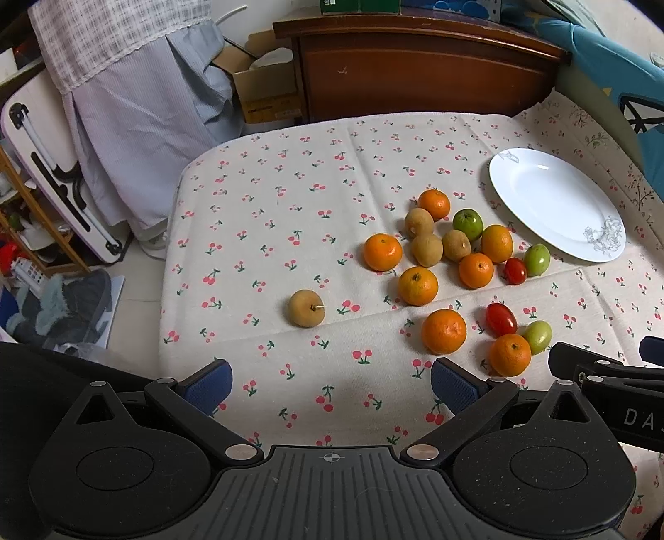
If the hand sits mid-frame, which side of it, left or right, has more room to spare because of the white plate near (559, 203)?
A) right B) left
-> B
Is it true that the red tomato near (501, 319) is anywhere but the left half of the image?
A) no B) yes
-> B
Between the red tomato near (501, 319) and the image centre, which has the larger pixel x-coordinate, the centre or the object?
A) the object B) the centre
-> A
